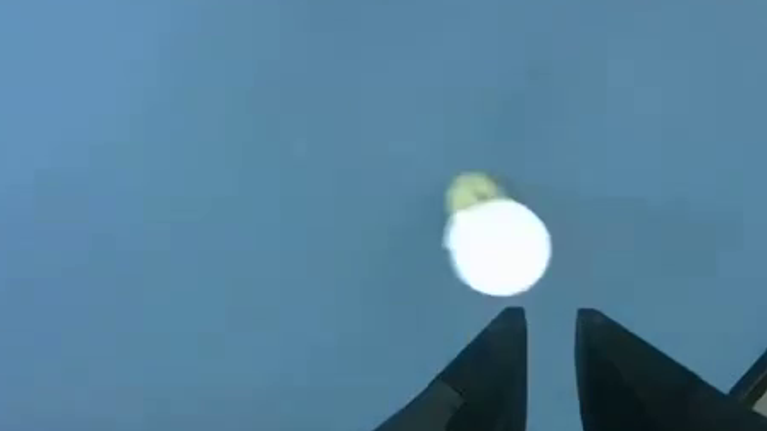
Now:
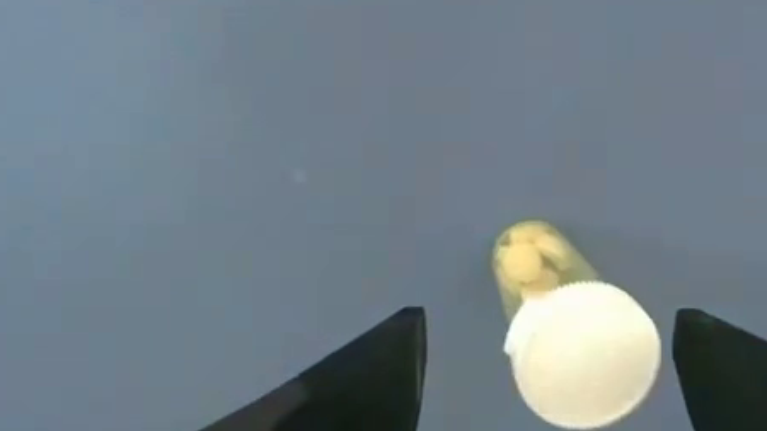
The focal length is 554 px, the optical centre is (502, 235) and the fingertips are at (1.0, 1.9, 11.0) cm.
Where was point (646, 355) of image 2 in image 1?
[538, 249]
